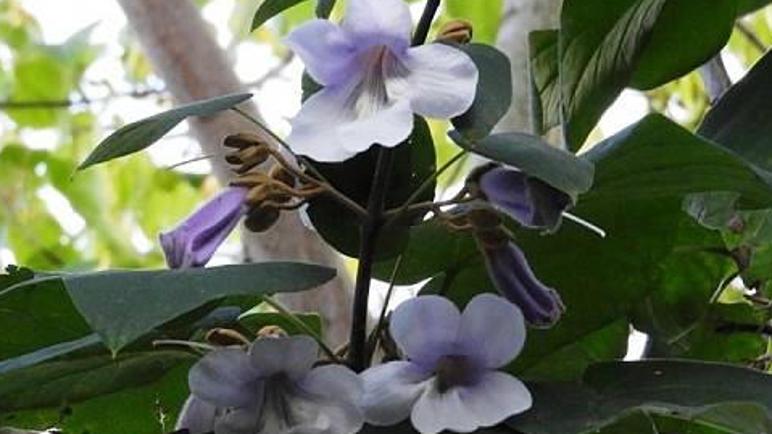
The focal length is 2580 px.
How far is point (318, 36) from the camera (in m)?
0.853
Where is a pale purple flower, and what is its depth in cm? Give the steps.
Location: (373, 78)
Edges: (292, 121), (458, 49)
Size in pixels = sqrt((458 - 292)^2 + (121 - 49)^2) = 181 px
Actual size: about 5.8 cm
Distance = focal length * actual size / size in pixels = 2580 * 5.8 / 181 = 82.7 cm
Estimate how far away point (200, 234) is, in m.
0.879
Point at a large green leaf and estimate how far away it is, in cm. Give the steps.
Location: (178, 292)
Edges: (78, 308), (332, 270)
Size in pixels = sqrt((332 - 78)^2 + (308 - 270)^2) = 257 px
Actual size: about 7.5 cm
Distance = focal length * actual size / size in pixels = 2580 * 7.5 / 257 = 75.3 cm
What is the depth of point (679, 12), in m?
1.074
